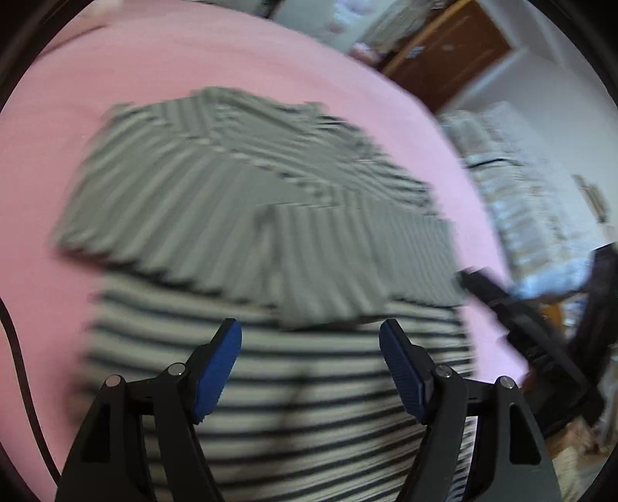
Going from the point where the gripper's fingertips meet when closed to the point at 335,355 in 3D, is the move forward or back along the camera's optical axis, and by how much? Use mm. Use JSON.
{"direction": "forward", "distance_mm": 27}

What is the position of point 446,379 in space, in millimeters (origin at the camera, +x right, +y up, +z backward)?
(44, -38, -60)

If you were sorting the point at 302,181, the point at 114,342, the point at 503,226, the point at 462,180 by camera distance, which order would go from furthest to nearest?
the point at 503,226 → the point at 462,180 → the point at 302,181 → the point at 114,342

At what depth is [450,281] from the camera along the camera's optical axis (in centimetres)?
27.7

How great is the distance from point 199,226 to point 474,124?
1.90 m

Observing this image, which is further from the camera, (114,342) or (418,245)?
(418,245)

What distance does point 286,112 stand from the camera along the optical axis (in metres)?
0.23

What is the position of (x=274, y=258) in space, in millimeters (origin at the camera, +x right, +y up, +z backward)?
(-24, 2, -162)

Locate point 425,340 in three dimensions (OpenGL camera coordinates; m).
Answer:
(0.119, -0.082, -0.214)

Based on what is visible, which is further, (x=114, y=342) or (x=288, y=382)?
(x=288, y=382)

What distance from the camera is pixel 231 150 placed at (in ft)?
0.59

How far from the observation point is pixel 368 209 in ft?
0.77

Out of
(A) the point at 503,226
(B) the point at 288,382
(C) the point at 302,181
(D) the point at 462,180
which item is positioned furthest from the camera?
(A) the point at 503,226

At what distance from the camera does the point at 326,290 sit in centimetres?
17.3

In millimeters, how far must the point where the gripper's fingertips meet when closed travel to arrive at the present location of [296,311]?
26

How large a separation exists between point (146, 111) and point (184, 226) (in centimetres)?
13.9

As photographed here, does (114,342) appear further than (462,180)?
No

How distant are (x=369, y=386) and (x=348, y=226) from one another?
5.40 inches

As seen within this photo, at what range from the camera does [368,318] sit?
185mm

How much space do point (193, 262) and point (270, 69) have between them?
37.5 cm

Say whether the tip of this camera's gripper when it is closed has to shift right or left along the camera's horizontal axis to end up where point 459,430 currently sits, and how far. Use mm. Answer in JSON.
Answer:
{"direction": "right", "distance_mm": 38}

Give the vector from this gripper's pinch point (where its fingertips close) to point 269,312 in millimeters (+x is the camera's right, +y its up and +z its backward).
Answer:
(-24, 2, -16)

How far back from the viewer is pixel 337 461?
0.404 feet

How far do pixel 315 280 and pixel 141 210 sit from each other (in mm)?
132

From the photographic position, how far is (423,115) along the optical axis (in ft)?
2.96

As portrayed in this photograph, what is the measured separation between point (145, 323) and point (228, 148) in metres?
0.15

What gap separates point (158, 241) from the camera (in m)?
0.12
